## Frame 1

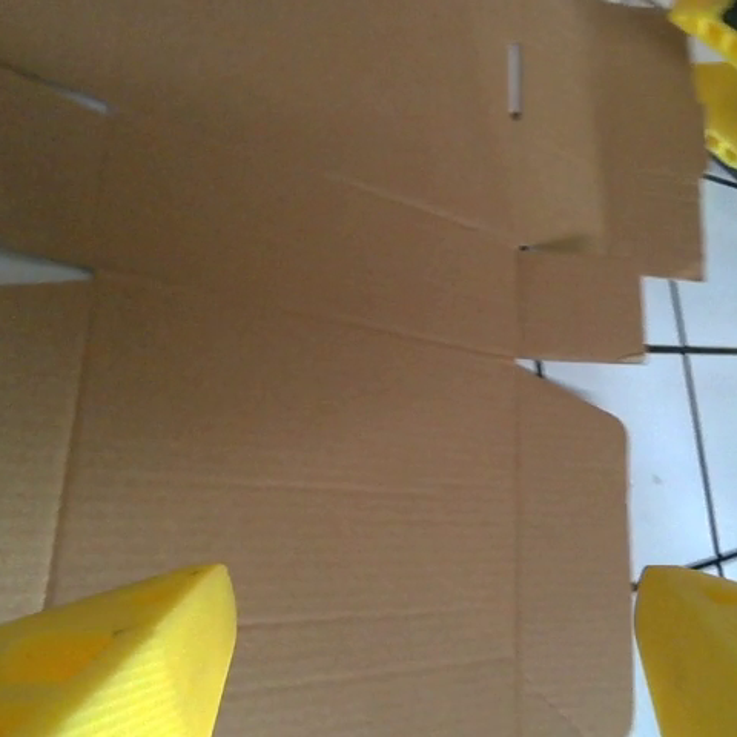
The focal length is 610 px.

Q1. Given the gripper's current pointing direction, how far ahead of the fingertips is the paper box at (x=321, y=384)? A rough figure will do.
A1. About 96 mm.

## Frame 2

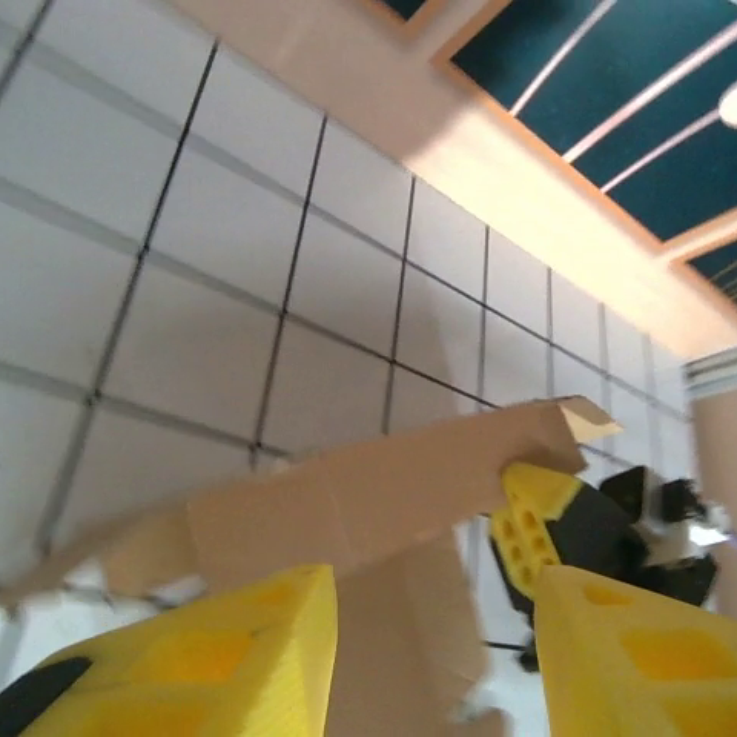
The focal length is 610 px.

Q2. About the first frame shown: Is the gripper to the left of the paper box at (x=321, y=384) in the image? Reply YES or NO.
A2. NO.

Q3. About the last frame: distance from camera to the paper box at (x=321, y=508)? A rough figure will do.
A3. About 238 mm.

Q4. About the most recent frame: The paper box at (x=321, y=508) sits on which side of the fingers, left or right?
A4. Left.

